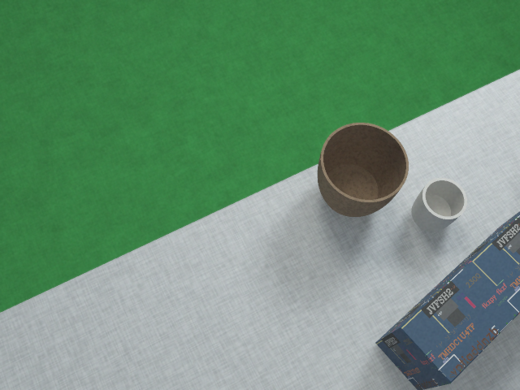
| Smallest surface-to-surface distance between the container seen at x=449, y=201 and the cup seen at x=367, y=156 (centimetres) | 2 cm |
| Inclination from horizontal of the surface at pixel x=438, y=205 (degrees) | 0 deg |
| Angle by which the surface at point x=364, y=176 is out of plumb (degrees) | 90 deg |
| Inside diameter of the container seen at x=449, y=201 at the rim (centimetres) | 3 cm |
